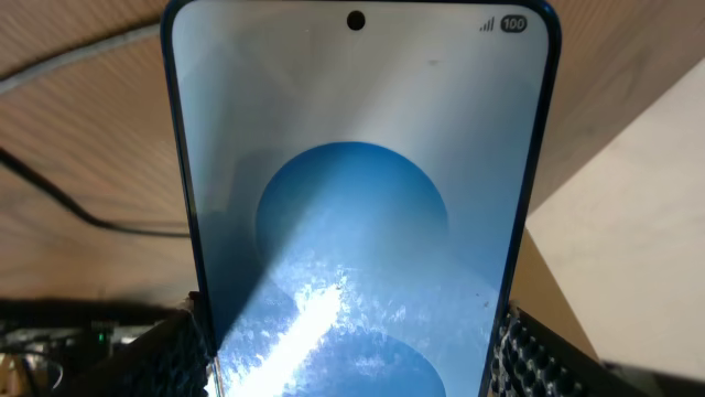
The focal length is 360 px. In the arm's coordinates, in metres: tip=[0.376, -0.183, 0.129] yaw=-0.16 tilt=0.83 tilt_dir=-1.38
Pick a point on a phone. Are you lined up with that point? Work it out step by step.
Phone: pixel (360, 106)
Spot straight below the gripper: (351, 325)
Offset right in the image ≈ 0.017 m
Offset up in the image ≈ 0.038 m
Image right, in the arm's axes = (cos(yaw), sin(yaw)) = (cos(-0.16), sin(-0.16)) = (0.987, -0.159)
Image up, in the arm's axes = (-sin(yaw), cos(yaw)) = (0.159, 0.987)
Move = offset right · image right + offset up · image up = 0.017 · (0.987, -0.159) + 0.038 · (0.159, 0.987) = (0.023, 0.035) m
New position = tip + move = (0.376, -0.183) + (0.023, 0.035) = (0.399, -0.148) m
Length of the move = √(0.023² + 0.035²) = 0.042 m
Lined up (within 0.02 m)? 0.042 ≥ 0.02, so no
